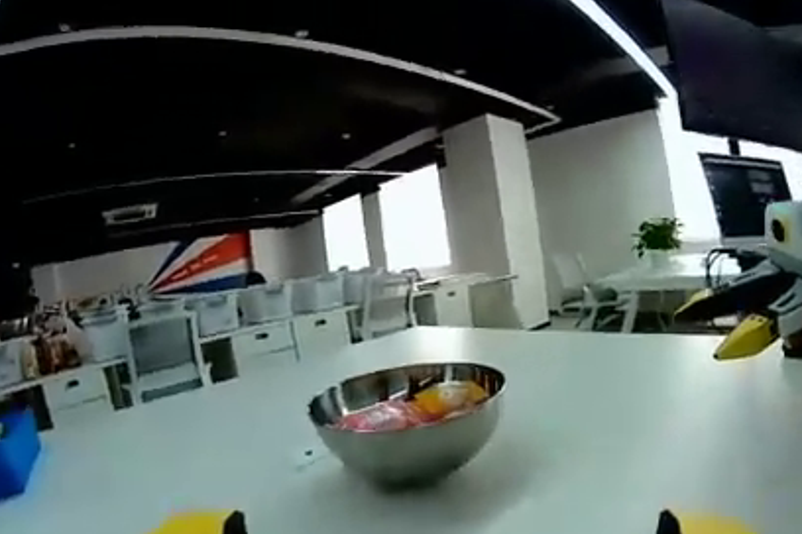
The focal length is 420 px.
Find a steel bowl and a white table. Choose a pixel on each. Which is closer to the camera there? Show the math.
Steel bowl: pixel (405, 454), depth ≈ 33.5 cm
White table: pixel (635, 450), depth ≈ 38.8 cm
Compare the depths: 33.5 < 38.8
Closer to the camera: steel bowl
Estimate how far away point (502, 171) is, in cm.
438.0
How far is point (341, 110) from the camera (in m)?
3.829
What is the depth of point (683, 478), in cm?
31.6
